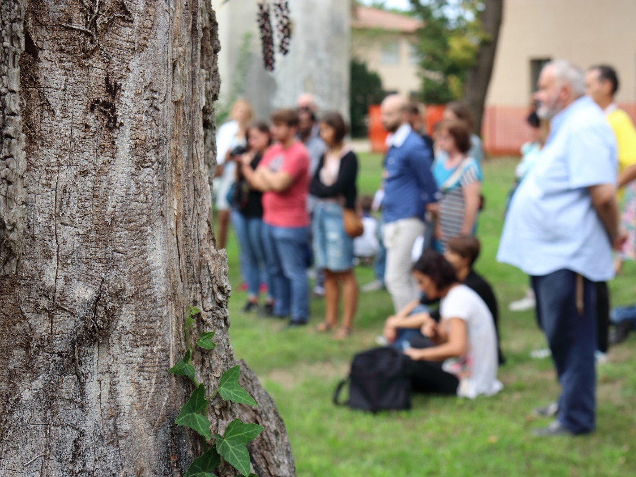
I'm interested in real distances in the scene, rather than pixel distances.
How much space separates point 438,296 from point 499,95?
82.5 feet

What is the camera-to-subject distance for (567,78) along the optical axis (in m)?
3.92

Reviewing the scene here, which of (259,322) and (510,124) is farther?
(510,124)

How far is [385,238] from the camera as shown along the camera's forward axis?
6.00m

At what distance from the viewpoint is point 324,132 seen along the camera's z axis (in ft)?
20.5

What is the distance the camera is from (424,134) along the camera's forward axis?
26.6 ft

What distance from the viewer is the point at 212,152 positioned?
1753mm

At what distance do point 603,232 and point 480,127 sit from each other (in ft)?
63.2

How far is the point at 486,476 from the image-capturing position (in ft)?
12.5

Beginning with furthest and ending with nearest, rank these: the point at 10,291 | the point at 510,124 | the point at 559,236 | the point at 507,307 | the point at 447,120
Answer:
the point at 510,124 → the point at 507,307 → the point at 447,120 → the point at 559,236 → the point at 10,291

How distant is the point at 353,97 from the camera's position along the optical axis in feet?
127

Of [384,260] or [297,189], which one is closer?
[297,189]

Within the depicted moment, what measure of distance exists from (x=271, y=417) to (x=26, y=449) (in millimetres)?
615

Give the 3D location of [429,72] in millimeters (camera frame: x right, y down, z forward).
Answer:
(5146, -7662, 33222)

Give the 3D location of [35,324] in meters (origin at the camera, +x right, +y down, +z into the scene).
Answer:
(-0.58, 0.18, 1.46)

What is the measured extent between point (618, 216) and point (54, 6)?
10.8ft

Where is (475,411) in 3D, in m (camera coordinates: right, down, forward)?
(1.03, 1.13, 4.71)

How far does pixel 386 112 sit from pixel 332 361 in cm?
212

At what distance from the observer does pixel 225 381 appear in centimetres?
165

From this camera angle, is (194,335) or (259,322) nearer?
(194,335)

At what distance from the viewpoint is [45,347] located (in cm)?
146

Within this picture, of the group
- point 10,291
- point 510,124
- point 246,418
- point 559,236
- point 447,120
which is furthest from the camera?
point 510,124

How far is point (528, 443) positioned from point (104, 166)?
3.45 metres
